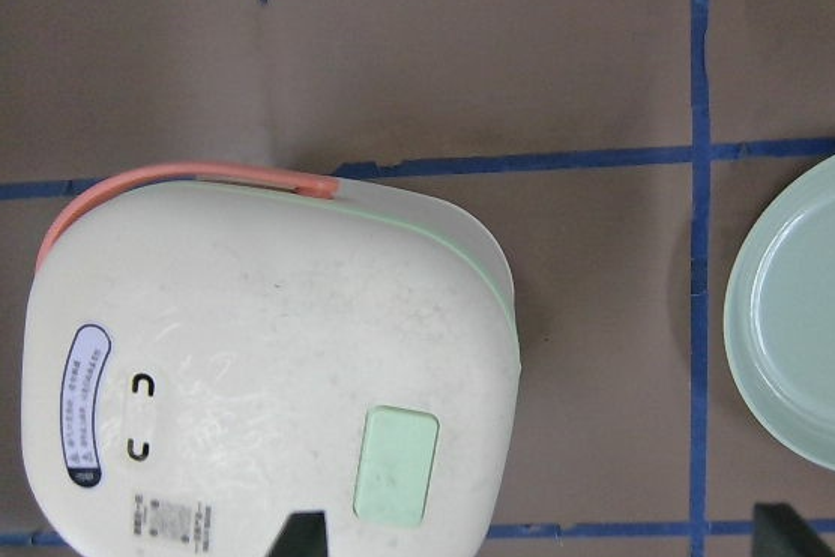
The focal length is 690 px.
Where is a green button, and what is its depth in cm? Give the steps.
Position in the image: (398, 436)
Opposite edges: (360, 461), (430, 472)
Size in the image = √((430 − 360)² + (472 − 461)²) = 71 px
True size ≈ 2.5 cm
Depth = focal length × true size / size in the image = 690 × 2.5 / 71 = 24.3 cm
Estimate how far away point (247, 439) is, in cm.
25.1
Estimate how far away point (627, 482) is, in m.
0.447
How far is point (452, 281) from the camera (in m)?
0.250
